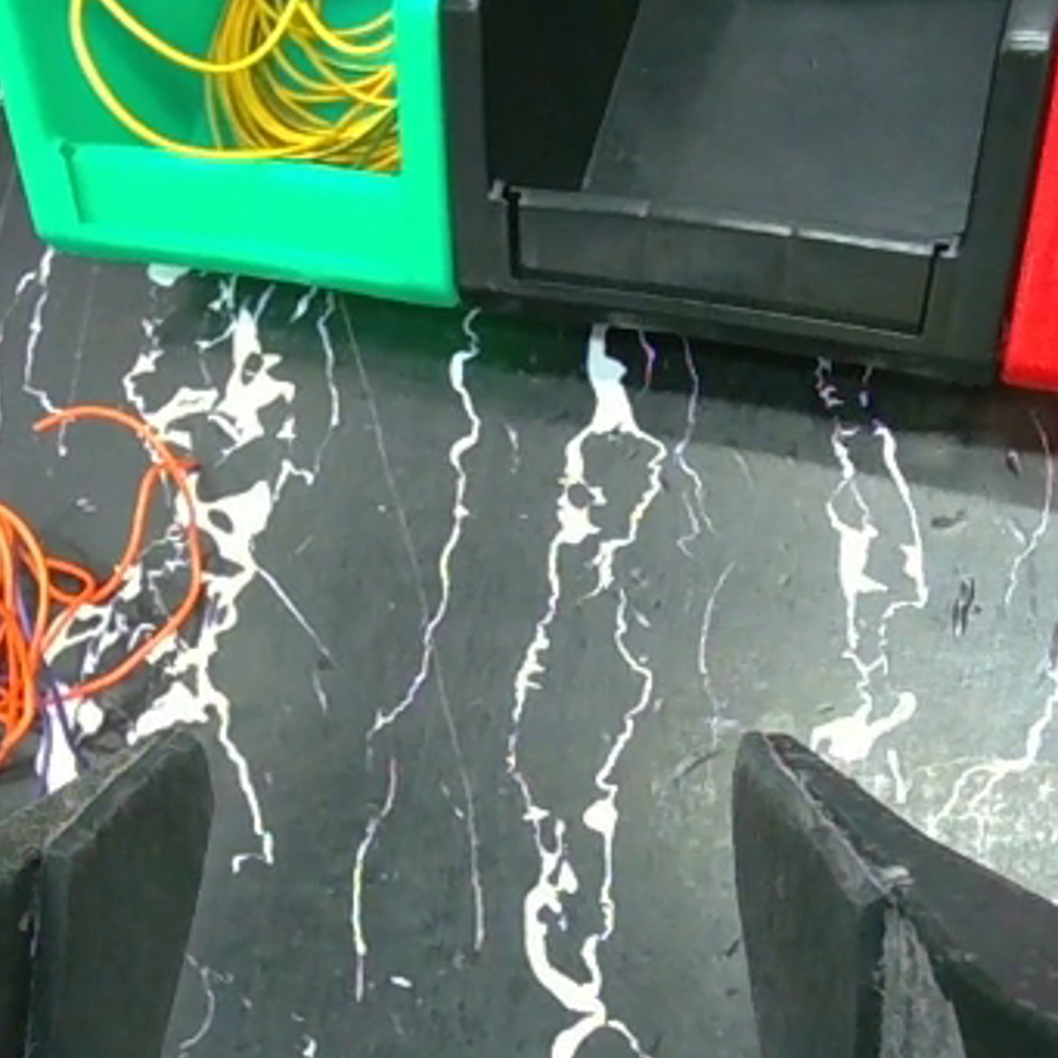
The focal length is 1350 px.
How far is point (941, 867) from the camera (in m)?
0.101
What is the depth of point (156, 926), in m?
0.130
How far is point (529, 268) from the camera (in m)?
0.300
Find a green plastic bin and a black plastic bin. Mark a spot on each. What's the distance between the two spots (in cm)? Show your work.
Green plastic bin: pixel (302, 221), depth ~ 31.7 cm
Black plastic bin: pixel (752, 20), depth ~ 34.1 cm
Gap in the image plane ~ 12.5 cm
Depth gap = 34.1 - 31.7 = 2.4 cm
Straight-line distance = sqrt(gap in the image plane**2 + depth gap**2) = sqrt(12.5**2 + 2.4**2) = 12.7 cm
